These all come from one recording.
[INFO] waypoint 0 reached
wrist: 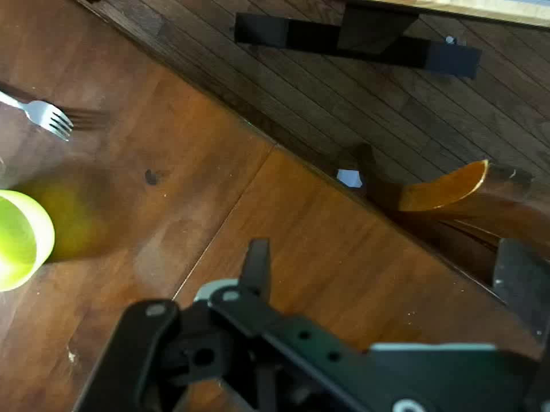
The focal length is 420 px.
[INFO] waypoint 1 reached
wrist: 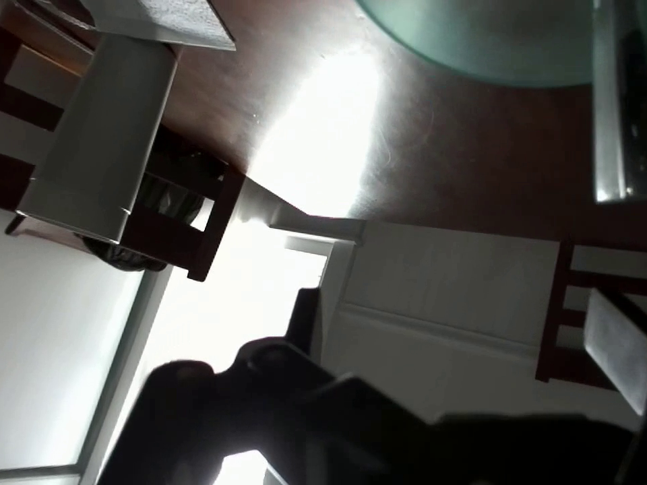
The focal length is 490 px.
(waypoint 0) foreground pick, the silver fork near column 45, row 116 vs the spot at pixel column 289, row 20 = The silver fork near column 45, row 116.
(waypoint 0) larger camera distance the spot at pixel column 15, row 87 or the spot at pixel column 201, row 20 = The spot at pixel column 201, row 20.
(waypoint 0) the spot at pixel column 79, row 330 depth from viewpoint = 55.1 cm.
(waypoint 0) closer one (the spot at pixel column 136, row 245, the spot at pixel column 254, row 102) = The spot at pixel column 136, row 245.
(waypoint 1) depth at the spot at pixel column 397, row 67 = 42.5 cm.
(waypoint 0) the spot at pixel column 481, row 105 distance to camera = 118.1 cm.
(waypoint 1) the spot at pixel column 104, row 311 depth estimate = 198.8 cm.
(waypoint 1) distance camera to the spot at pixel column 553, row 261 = 128.2 cm.
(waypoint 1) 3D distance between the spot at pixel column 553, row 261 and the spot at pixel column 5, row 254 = 170.7 cm.
